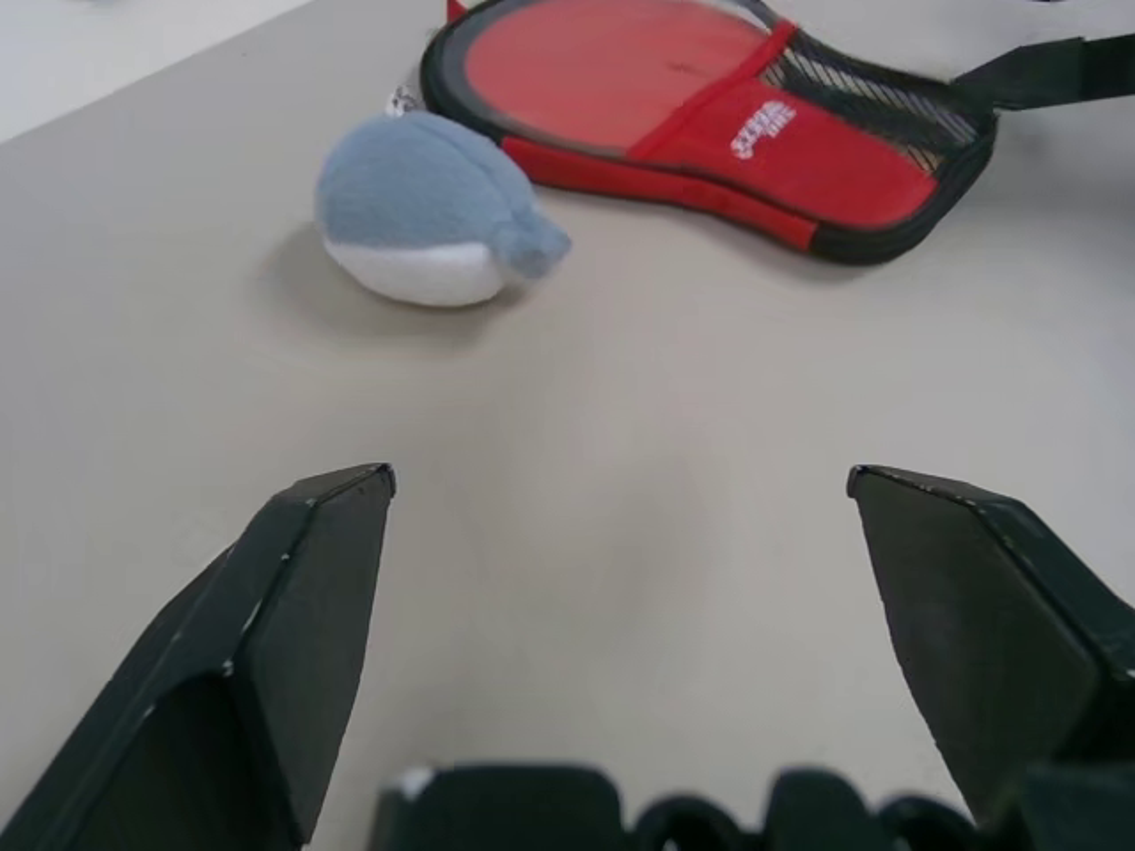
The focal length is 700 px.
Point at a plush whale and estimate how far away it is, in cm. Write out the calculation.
Position in the image: (428, 213)
Endpoints: (347, 134), (501, 288)
Apparent size = √((501 − 347)² + (288 − 134)²) = 218 px
Physical size ≈ 7.4 cm
Depth = focal length × physical size / apparent size = 700 × 7.4 / 218 = 23.8 cm
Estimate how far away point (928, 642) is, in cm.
8.3
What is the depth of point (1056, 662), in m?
0.062
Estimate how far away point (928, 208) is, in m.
0.277
